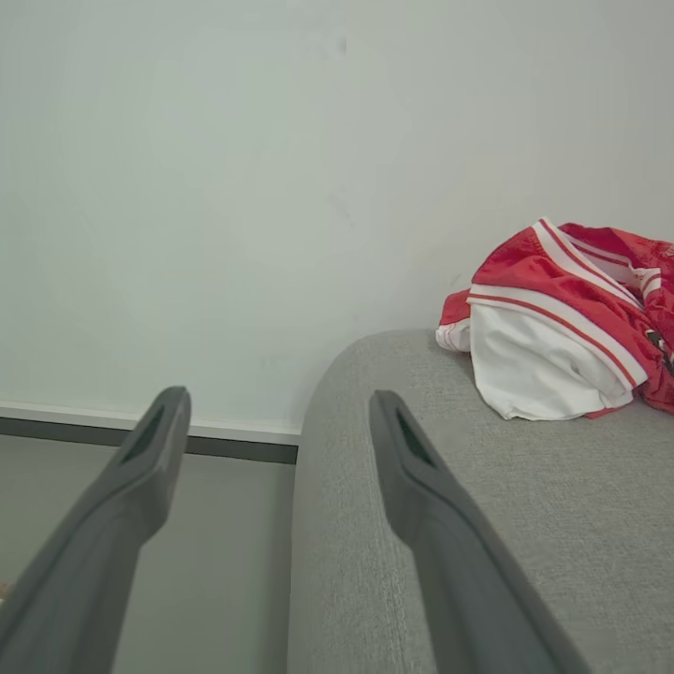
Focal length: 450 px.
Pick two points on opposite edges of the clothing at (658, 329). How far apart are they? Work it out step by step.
Real size ≈ 12.5 cm
Opposite edges: (649, 403), (669, 243)
Apparent size = √((669 − 649)² + (403 − 243)²) = 161 px
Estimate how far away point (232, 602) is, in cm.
57.4
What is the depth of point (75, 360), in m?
0.70
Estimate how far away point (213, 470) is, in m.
0.77
